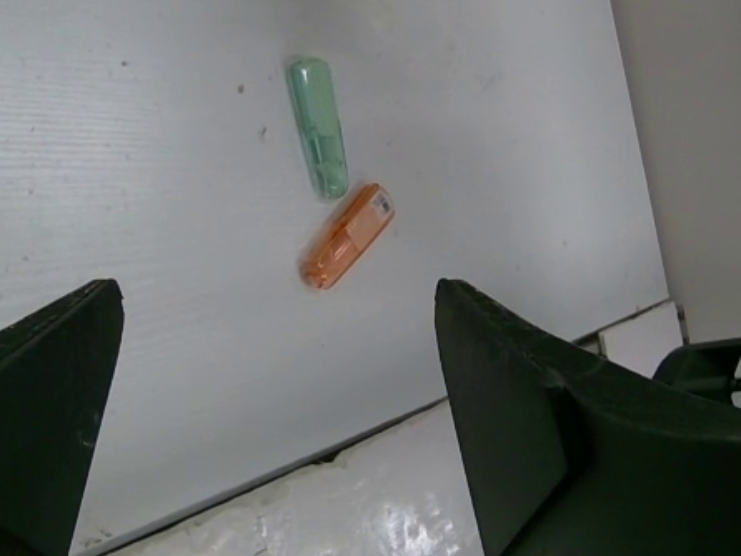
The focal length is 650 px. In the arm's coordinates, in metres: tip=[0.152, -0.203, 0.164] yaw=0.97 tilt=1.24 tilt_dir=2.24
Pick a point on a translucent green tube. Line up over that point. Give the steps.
Translucent green tube: pixel (312, 89)
Where the gripper would land: (32, 333)
Error right in the picture ≈ 0.147 m
Error up in the picture ≈ 0.149 m
Picture right, in the arm's axes = (cos(yaw), sin(yaw)) = (cos(0.97), sin(0.97)) = (0.565, 0.825)
Picture up, in the arm's axes = (-sin(yaw), cos(yaw)) = (-0.825, 0.565)
Move = error right × picture right + error up × picture up = 0.147 × (0.565, 0.825) + 0.149 × (-0.825, 0.565) = (-0.040, 0.205) m
New position = tip + move = (0.152, -0.203) + (-0.040, 0.205) = (0.112, 0.002) m
Distance to move = √((-0.040)² + 0.205²) = 0.209 m
Lined up before moving (within 0.02 m)? 0.209 ≥ 0.02, so no
